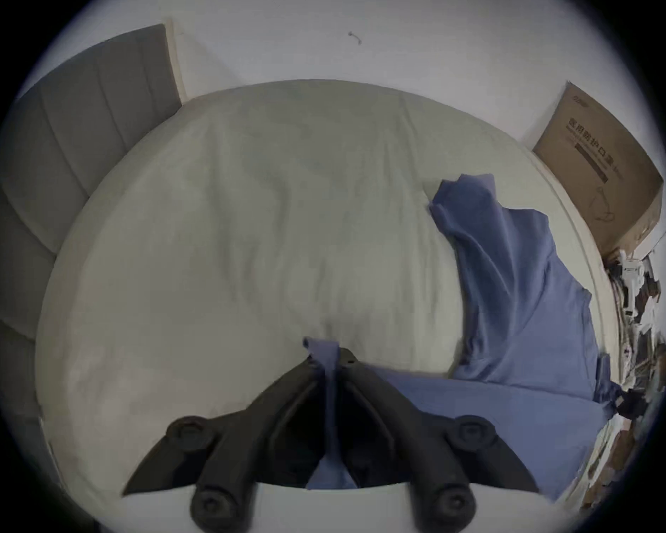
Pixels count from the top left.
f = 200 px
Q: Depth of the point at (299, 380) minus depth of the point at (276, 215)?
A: -7.4 centimetres.
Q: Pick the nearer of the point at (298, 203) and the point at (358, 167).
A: The point at (298, 203).
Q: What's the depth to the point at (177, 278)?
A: 12.0 centimetres.
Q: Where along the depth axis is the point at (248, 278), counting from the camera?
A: 12.5 centimetres.
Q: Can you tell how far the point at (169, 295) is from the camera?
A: 11.3 centimetres.
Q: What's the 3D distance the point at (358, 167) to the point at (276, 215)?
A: 10.1 centimetres.
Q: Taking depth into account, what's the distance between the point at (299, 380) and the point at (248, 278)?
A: 7.5 centimetres.
